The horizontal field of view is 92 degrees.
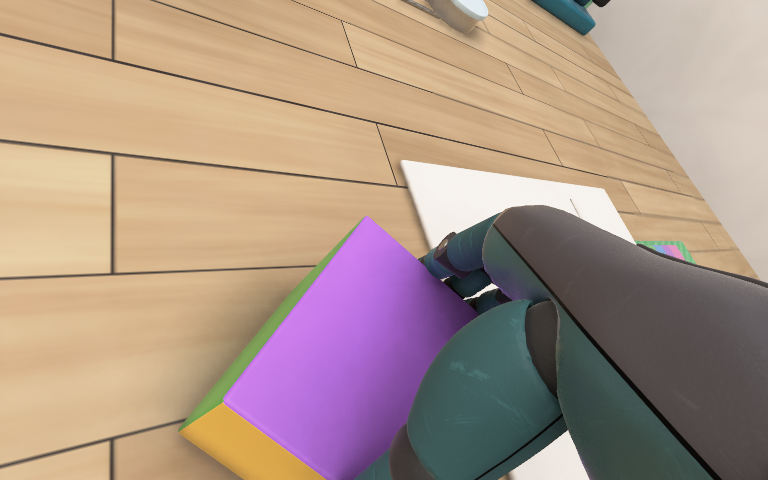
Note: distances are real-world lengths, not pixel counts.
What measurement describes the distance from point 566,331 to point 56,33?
34.0cm

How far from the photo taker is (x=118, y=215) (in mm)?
212

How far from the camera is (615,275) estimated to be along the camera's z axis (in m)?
0.069

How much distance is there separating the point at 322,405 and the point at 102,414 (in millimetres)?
119

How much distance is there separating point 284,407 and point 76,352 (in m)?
0.126

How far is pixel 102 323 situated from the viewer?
0.185 meters

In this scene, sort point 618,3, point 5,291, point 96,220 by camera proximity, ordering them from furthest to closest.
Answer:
point 618,3 → point 96,220 → point 5,291

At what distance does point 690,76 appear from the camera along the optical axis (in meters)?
1.453

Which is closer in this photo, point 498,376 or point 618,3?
point 498,376

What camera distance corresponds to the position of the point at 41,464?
0.152 meters

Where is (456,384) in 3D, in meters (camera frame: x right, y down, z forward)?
(0.016, 0.032, 0.081)

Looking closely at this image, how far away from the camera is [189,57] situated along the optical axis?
29.5cm

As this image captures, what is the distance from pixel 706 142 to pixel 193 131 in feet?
5.922

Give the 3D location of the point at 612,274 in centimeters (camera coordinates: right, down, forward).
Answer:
(4.3, 0.6, 6.9)

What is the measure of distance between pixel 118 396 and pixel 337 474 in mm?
125

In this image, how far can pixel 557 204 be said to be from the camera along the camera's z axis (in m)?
0.497

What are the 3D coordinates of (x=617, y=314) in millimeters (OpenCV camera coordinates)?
(39, 12, 62)

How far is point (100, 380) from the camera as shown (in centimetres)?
17.5

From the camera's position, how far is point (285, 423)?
116mm

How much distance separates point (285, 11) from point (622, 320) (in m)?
0.444

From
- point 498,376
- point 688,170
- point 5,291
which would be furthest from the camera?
point 688,170

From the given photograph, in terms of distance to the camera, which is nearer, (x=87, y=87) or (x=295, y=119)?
(x=87, y=87)

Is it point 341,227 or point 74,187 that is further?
point 341,227
